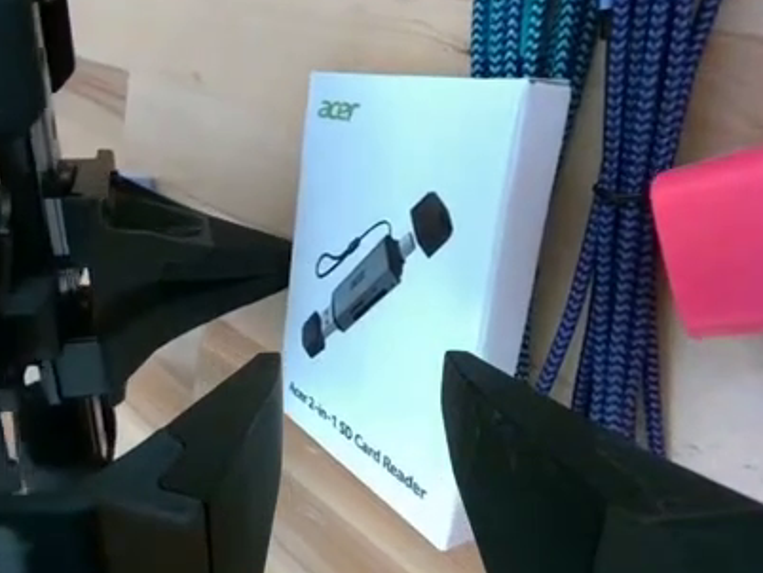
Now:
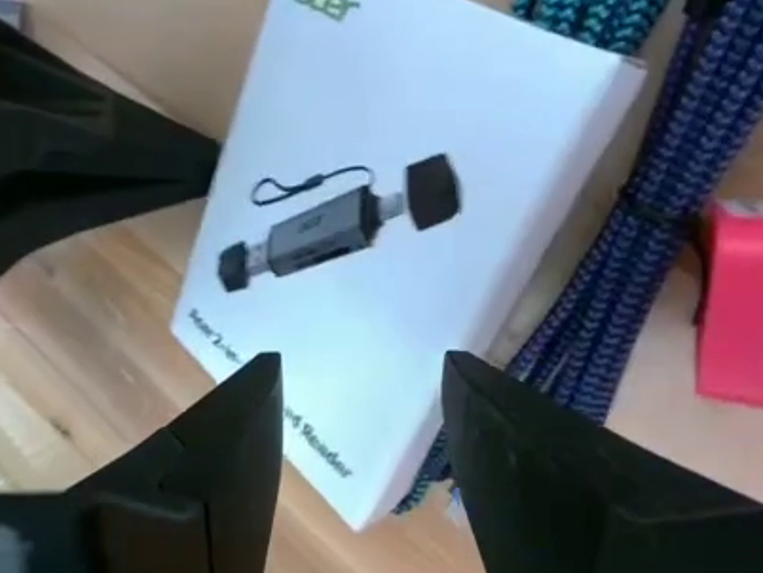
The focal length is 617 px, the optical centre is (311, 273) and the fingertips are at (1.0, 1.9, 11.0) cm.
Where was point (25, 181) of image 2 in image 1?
[151, 292]
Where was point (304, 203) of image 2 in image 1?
[350, 265]
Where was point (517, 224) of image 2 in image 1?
[494, 231]
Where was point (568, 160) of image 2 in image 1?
[519, 167]
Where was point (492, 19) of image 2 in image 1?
[442, 83]
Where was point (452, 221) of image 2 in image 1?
[449, 240]
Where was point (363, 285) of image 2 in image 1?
[402, 318]
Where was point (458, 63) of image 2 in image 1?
[428, 122]
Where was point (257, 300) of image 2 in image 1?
[333, 358]
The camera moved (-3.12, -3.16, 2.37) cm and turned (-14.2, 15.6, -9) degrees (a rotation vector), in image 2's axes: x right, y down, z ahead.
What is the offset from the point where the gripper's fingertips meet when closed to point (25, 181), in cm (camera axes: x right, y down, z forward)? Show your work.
Same point in image 1: (151, 292)
Lens distortion: small
Without the rotation = (151, 292) rotated by (14.2, -15.6, 9) degrees = (-44, 85)
Shift in y = 85 - 181 = -96 px
Pixels from centre = 85 - 273 = -188 px
Depth = (focal length * move down - pixels from centre * move ahead) / shift = (617 * (-3.16) - (-188) * 2.37) / (-96) = (-1949.72 - (-445.56)) / (-96) = -1504.16 / (-96) = 15.7 cm
Right of the camera = (x - centre x) * depth / focal length = (25 - 311) * 15.7 / 617 = -7.3 cm
Down from the camera = (y - centre y) * depth / focal length = (181 - 273) * 15.7 / 617 = -2.3 cm
Offset = (right, down, depth) - fingertips = (-7.3, -2.3, 15.7) - (1.0, 1.9, 11.0) = (-8.3, -4.2, 4.7) cm
Would closing now pinch that exact spot? no
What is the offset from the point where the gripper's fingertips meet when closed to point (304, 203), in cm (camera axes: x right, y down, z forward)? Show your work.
Same point in image 1: (350, 265)
Lens distortion: small
Without the rotation = (350, 265) rotated by (14.2, -15.6, 9) degrees = (192, 99)
Shift in x = 192 - 304 = -112 px
Pixels from centre = 192 - 311 = -119 px
Depth = (focal length * move right - pixels from centre * move ahead) / shift = (617 * (-3.12) - (-119) * 2.37) / (-112) = (-1925.04 - (-282.03)) / (-112) = -1643.01 / (-112) = 14.7 cm
Right of the camera = (x - centre x) * depth / focal length = (304 - 311) * 14.7 / 617 = -0.2 cm
Down from the camera = (y - centre y) * depth / focal length = (203 - 273) * 14.7 / 617 = -1.7 cm
Offset = (right, down, depth) - fingertips = (-0.2, -1.7, 14.7) - (1.0, 1.9, 11.0) = (-1.2, -3.6, 3.7) cm
Would closing now pinch that exact spot? no
